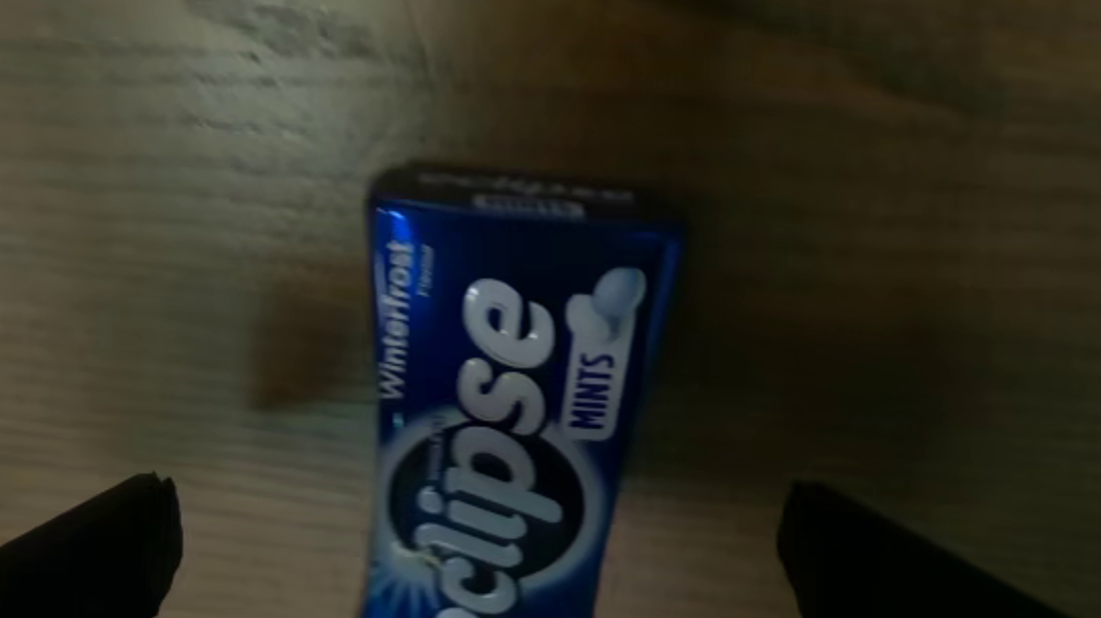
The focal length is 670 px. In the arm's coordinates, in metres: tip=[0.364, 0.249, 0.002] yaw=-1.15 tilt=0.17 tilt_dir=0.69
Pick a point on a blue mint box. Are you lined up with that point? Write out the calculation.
Blue mint box: pixel (522, 413)
Where the gripper would land: (489, 483)
Error right in the image ≈ 0.004 m
Error up in the image ≈ 0.019 m
Image right, in the arm's axes = (cos(yaw), sin(yaw)) = (cos(-1.15), sin(-1.15)) = (0.408, -0.913)
Image up, in the arm's axes = (-sin(yaw), cos(yaw)) = (0.913, 0.408)
Move = error right × image right + error up × image up = 0.004 × (0.408, -0.913) + 0.019 × (0.913, 0.408) = (0.019, 0.004) m
New position = tip + move = (0.364, 0.249) + (0.019, 0.004) = (0.383, 0.253) m
Distance to move = √(0.019² + 0.004²) = 0.019 m
Lined up (within 0.02 m)? 0.019 < 0.02, so yes
